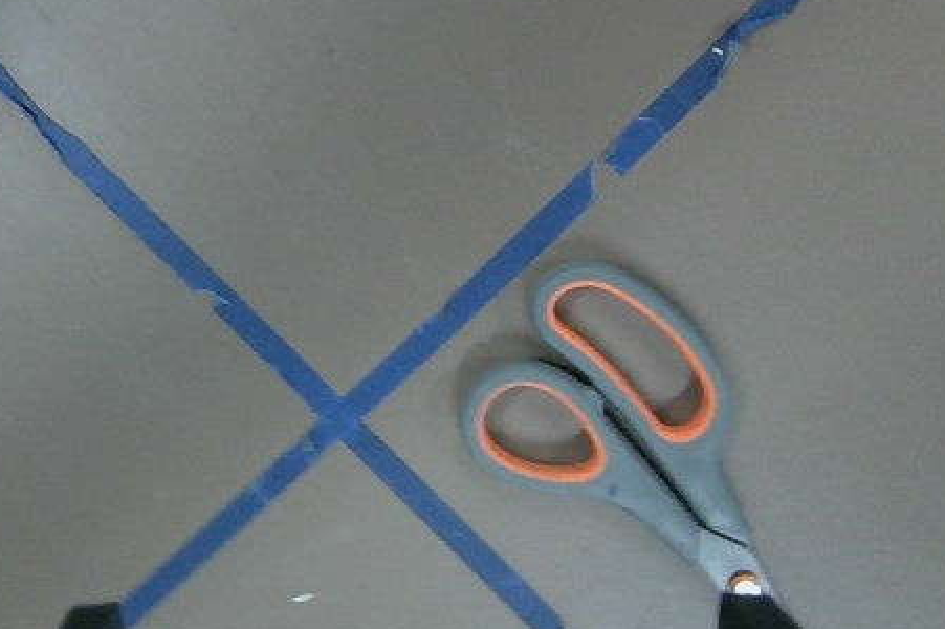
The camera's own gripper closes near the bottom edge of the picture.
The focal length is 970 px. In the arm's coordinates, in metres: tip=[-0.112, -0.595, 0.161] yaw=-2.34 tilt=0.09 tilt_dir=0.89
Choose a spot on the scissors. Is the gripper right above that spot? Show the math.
Scissors: at (652, 464)
Spot straight below the gripper: (424, 386)
Gap right in the picture ~ 0.075 m
Gap up in the picture ~ -0.027 m
Picture right, in the arm's axes = (cos(yaw), sin(yaw)) = (cos(-2.34), sin(-2.34)) = (-0.696, -0.718)
Picture up, in the arm's axes = (-sin(yaw), cos(yaw)) = (0.718, -0.696)
Move = gap right * picture right + gap up * picture up = 0.075 * (-0.696, -0.718) + (-0.027) * (0.718, -0.696) = (-0.072, -0.035) m
Goal = tip + move = (-0.112, -0.595) + (-0.072, -0.035) = (-0.184, -0.630) m
Length of the move = sqrt((-0.072)**2 + (-0.035)**2) = 0.080 m
Lined up (within 0.02 m)? 0.080 >= 0.02, so no
